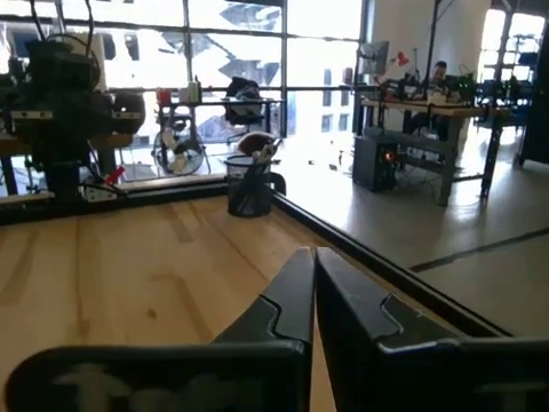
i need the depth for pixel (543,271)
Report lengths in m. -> around 2.101 m
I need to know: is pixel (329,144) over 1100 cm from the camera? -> no
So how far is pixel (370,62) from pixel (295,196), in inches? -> around 71.9 in
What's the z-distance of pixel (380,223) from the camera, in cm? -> around 282.0 cm
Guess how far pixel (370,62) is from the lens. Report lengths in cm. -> around 407.4 cm
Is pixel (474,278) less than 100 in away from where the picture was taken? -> yes
